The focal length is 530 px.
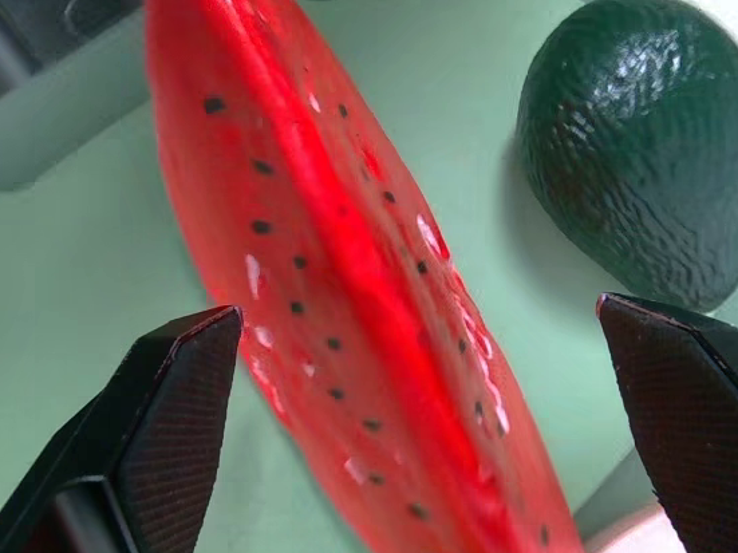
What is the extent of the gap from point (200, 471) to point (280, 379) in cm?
5.1

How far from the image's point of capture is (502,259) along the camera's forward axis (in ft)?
0.532

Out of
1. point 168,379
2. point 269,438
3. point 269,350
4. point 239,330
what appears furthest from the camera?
point 269,438

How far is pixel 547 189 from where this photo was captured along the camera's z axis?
0.432ft

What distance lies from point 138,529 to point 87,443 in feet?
0.039

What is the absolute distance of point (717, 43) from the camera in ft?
0.412

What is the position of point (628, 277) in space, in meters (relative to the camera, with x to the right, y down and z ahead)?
(0.070, 0.000, 0.143)

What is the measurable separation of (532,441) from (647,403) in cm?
6.3

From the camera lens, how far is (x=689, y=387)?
7.4 cm

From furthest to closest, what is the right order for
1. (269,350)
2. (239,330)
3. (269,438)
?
(269,438) > (269,350) > (239,330)

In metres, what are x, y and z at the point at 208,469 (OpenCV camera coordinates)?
(-0.025, 0.030, 0.081)

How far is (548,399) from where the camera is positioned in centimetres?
16.1

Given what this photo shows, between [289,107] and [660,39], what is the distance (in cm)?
9.4

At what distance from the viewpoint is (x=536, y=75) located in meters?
0.130

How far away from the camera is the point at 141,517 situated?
62mm

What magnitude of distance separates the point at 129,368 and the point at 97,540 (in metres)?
0.021

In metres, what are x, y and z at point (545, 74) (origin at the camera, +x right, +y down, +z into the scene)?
(0.042, -0.049, 0.128)

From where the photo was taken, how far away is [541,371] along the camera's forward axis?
0.530 ft

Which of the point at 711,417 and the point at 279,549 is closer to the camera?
the point at 711,417

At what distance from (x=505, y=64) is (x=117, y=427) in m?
0.152

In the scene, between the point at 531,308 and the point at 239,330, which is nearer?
the point at 239,330

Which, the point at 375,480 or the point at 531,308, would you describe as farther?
the point at 531,308

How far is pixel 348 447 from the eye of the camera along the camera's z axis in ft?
0.372
